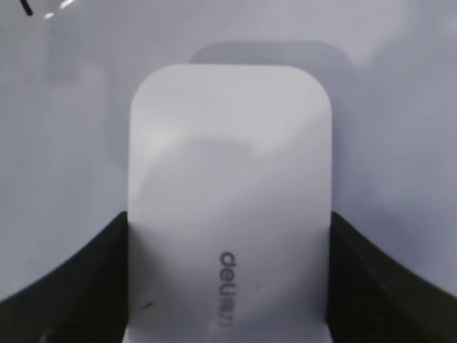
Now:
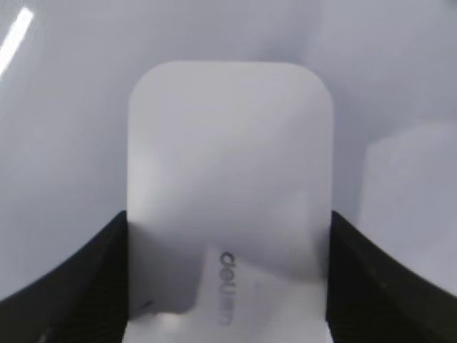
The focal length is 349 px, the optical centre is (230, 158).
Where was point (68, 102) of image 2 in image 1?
[415, 124]
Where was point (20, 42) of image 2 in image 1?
[395, 36]
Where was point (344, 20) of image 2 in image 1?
out of view
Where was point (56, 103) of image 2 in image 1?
[400, 119]
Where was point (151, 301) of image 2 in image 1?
moved
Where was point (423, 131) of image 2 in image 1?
out of view
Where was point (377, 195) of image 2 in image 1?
out of view
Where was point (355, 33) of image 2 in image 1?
out of view
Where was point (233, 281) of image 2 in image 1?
moved
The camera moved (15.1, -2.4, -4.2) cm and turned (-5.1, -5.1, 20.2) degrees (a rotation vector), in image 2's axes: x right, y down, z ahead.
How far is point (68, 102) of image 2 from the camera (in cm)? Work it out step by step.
In image 1: (415, 124)
Lens distortion: small
Corrected for the turn = (415, 124) rotated by (5.1, 5.1, -20.2) degrees = (430, 18)
Shift in x = 430 - 68 = 362 px
Pixels from centre = 430 - 230 = 200 px
Depth = (focal length × move right - pixels from centre × move ahead) / shift = (349 × 15.1 - 200 × (-4.2)) / 362 = (5269.9 - (-840)) / 362 = 6109.9 / 362 = 16.9 cm
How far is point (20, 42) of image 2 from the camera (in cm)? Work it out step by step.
In image 1: (395, 36)
Lens distortion: small
Corrected for the turn = (395, 36) rotated by (5.1, 5.1, -20.2) degrees = (379, -66)
Shift in x = 379 - 20 = 359 px
Pixels from centre = 379 - 230 = 149 px
Depth = (focal length × move right - pixels from centre × move ahead) / shift = (349 × 15.1 - 149 × (-4.2)) / 359 = (5269.9 - (-625.8)) / 359 = 5895.7 / 359 = 16.4 cm
